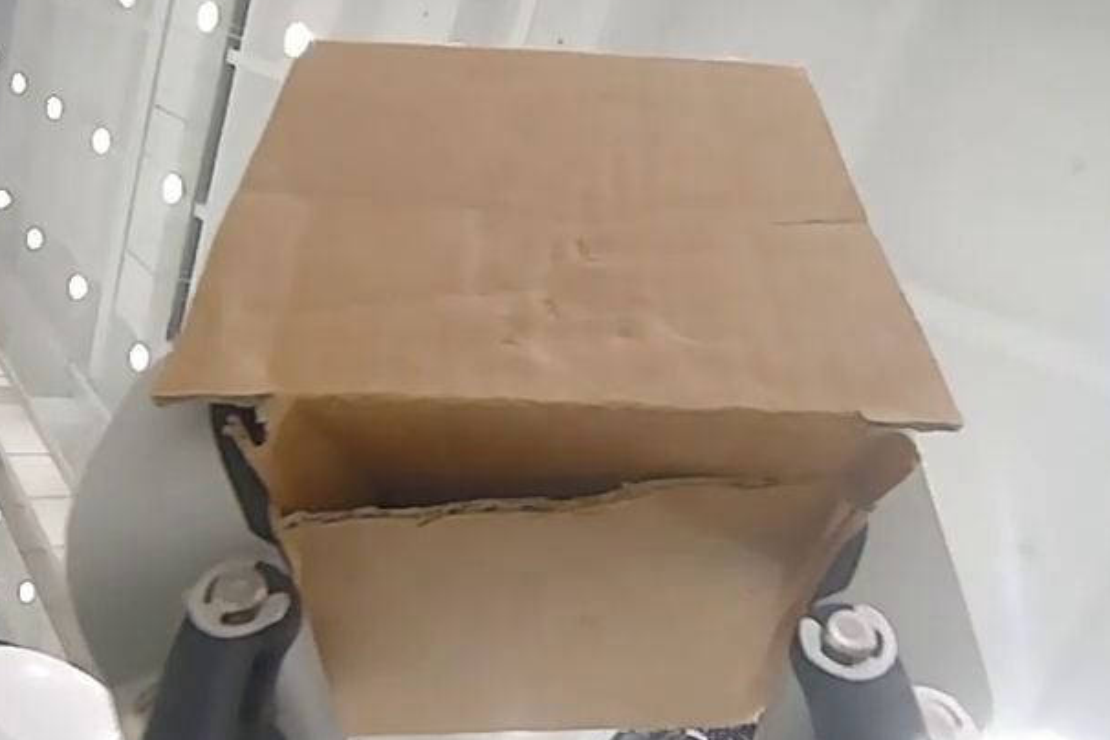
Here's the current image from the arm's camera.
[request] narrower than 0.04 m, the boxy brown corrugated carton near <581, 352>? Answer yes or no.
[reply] No.
